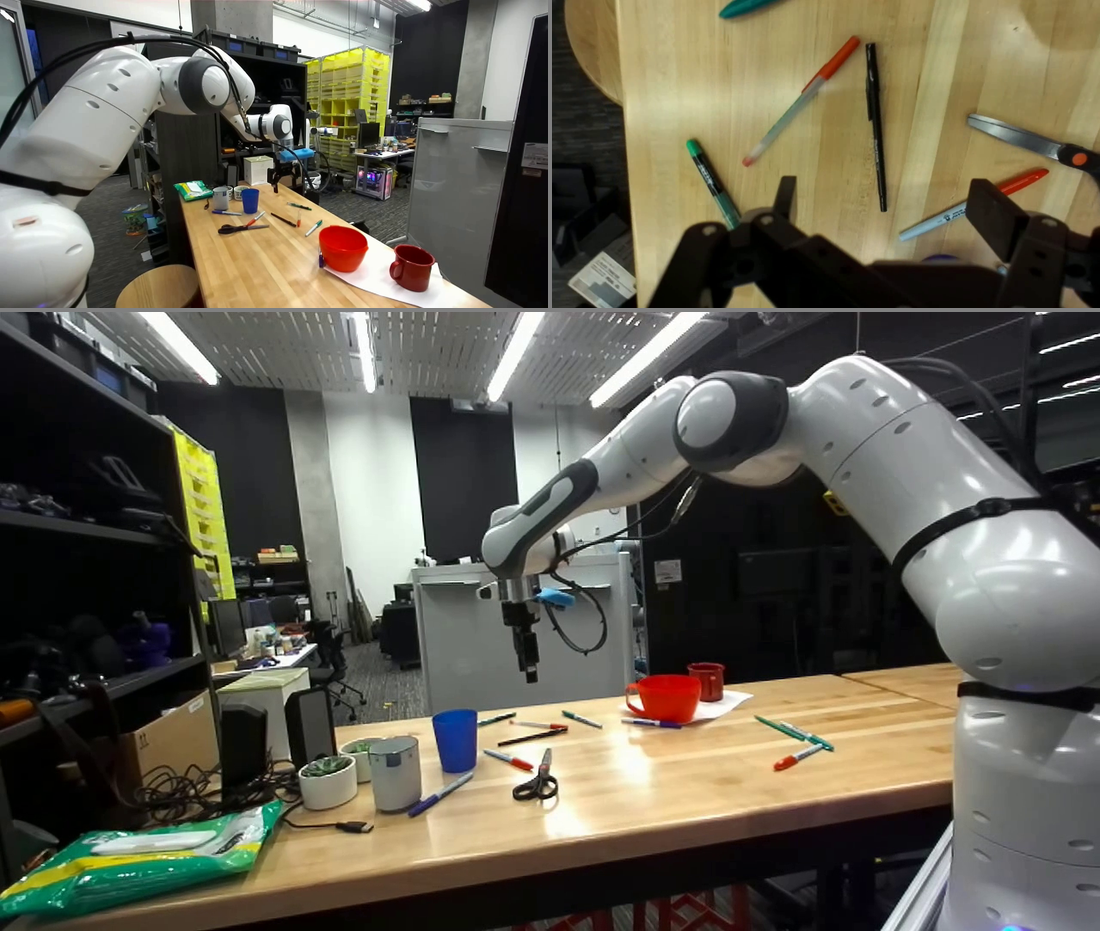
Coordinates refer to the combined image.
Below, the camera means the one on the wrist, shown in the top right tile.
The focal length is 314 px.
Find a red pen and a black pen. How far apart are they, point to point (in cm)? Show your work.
Red pen: at (800, 103), depth ≈ 27.5 cm
Black pen: at (876, 124), depth ≈ 27.3 cm
Offset across the image ≈ 6.8 cm
Depth offset = 27.5 − 27.3 = 0.2 cm
Total distance = √(offset across the image² + depth offset²) = √(6.8² + 0.2²) = 6.8 cm
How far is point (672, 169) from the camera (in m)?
0.303
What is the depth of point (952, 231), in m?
0.307
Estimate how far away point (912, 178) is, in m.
0.292
